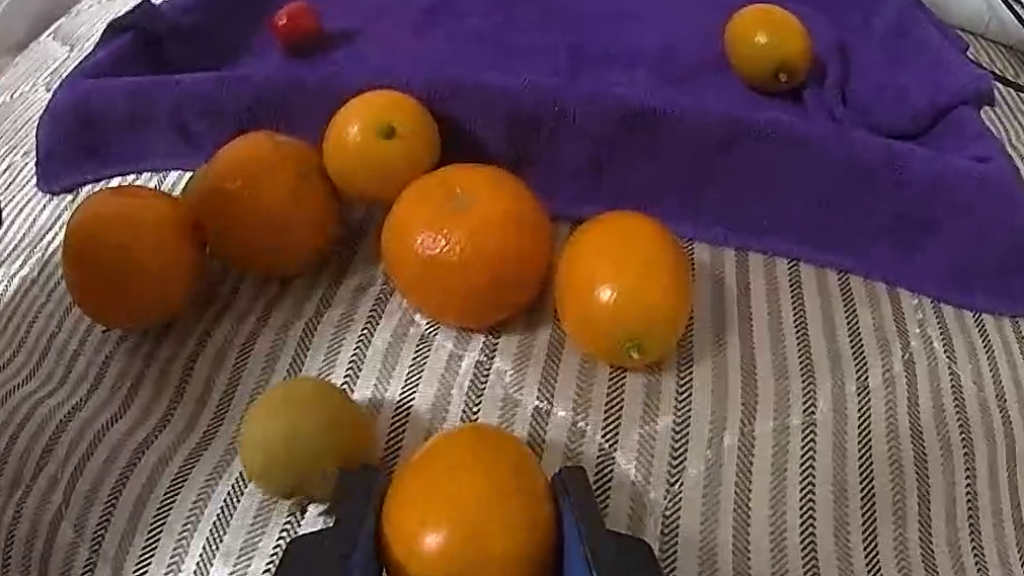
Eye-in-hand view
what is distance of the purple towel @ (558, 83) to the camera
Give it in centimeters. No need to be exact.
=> 15 cm
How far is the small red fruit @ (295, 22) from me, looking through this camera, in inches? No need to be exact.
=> 9 in
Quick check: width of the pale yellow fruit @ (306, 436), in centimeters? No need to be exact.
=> 3 cm
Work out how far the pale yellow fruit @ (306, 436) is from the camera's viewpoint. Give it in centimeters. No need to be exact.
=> 12 cm
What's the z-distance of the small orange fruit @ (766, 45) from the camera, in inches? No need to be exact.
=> 7 in
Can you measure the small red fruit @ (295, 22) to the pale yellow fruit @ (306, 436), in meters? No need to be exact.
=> 0.20 m
